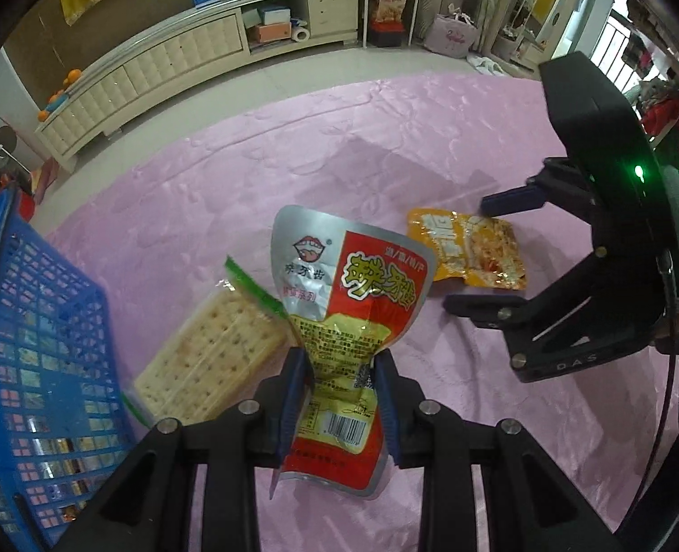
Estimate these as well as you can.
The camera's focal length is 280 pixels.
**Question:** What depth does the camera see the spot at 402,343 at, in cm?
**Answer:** 15.8 centimetres

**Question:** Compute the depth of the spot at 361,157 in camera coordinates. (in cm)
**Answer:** 21.0 centimetres

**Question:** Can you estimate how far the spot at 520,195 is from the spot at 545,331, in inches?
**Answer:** 4.3 inches

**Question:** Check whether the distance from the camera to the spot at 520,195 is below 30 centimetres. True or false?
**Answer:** true

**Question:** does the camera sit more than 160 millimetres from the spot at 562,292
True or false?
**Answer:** false

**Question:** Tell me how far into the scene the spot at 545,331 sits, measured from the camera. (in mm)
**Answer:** 97 millimetres

